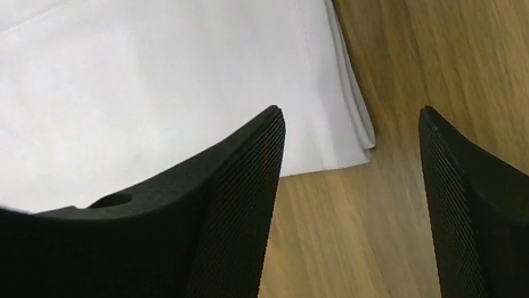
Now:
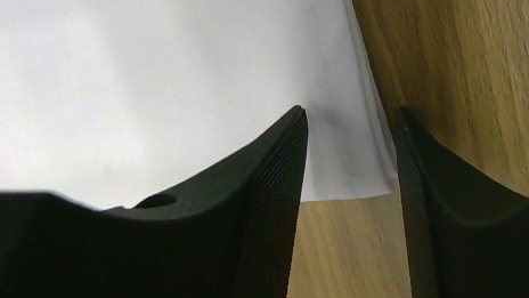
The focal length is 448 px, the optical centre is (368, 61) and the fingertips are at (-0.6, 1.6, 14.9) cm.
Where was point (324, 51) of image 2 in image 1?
[308, 49]
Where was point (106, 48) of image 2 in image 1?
[138, 55]
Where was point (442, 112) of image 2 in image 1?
[406, 100]
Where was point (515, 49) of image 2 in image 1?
[461, 44]
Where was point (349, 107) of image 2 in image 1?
[330, 96]
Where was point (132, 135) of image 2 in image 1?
[156, 127]
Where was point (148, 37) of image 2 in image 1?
[170, 44]
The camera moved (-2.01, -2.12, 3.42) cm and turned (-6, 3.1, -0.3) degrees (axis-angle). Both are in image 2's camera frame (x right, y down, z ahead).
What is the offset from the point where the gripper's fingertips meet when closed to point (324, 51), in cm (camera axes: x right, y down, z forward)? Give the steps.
In image 1: (308, 49)
Lens distortion: small
Without the rotation = (308, 49) rotated by (6, -3.1, 0.3) degrees = (283, 1)
Shift in y = 1 - 51 = -50 px
Pixels from centre = 1 - 61 = -60 px
Depth = (focal length * move down - pixels from centre * move ahead) / shift = (448 * (-2.12) - (-60) * 3.42) / (-50) = (-949.76 - (-205.2)) / (-50) = -744.56 / (-50) = 14.9 cm
Right of the camera = (x - centre x) * depth / focal length = (324 - 368) * 14.9 / 448 = -1.5 cm
Down from the camera = (y - centre y) * depth / focal length = (51 - 61) * 14.9 / 448 = -0.3 cm
Offset = (right, down, depth) - fingertips = (-1.5, -0.3, 14.9) - (-0.6, 1.6, 14.9) = (-0.9, -1.9, 0.0) cm
Between the fingers? maybe
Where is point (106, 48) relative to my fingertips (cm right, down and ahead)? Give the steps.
In image 1: (138, 55)
Lens distortion: small
Without the rotation = (138, 55) rotated by (6, -3.1, 0.3) degrees = (105, 6)
Shift in y = 6 - 48 = -42 px
Pixels from centre = 6 - 61 = -55 px
Depth = (focal length * move down - pixels from centre * move ahead) / shift = (448 * (-2.12) - (-55) * 3.42) / (-42) = (-949.76 - (-188.1)) / (-42) = -761.66 / (-42) = 18.1 cm
Right of the camera = (x - centre x) * depth / focal length = (106 - 368) * 18.1 / 448 = -10.6 cm
Down from the camera = (y - centre y) * depth / focal length = (48 - 61) * 18.1 / 448 = -0.5 cm
Offset = (right, down, depth) - fingertips = (-10.6, -0.5, 18.1) - (-0.6, 1.6, 14.9) = (-10.0, -2.1, 3.2) cm
Between the fingers? no
